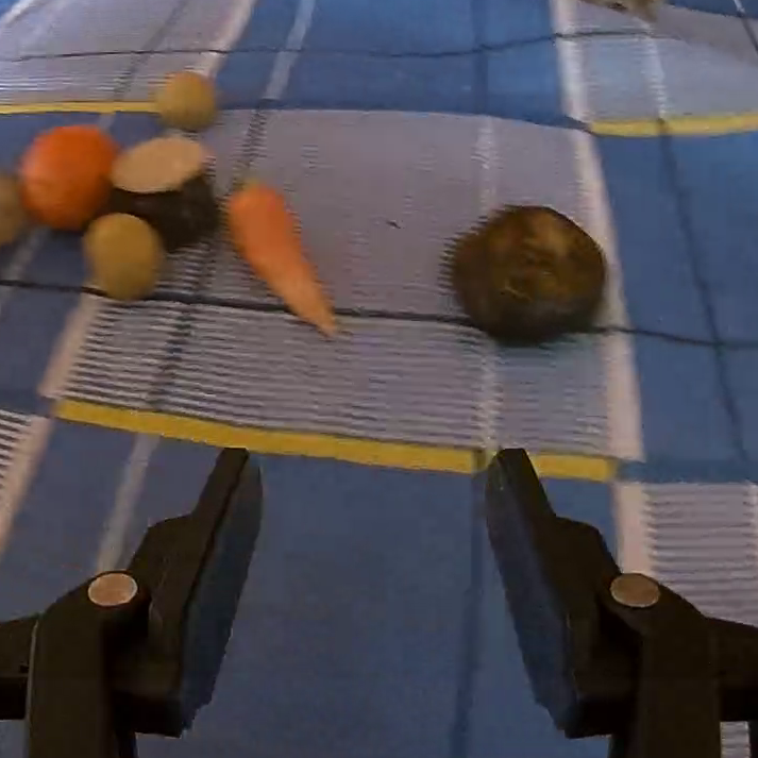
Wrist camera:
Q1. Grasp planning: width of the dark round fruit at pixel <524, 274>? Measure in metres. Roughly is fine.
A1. 0.05 metres.

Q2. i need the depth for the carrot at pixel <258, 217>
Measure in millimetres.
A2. 208 millimetres.

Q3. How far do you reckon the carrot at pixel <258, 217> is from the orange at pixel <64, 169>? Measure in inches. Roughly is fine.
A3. 3 inches.

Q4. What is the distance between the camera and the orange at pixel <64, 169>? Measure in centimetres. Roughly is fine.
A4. 21 centimetres.

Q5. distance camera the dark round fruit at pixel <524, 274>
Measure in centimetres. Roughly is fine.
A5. 18 centimetres.

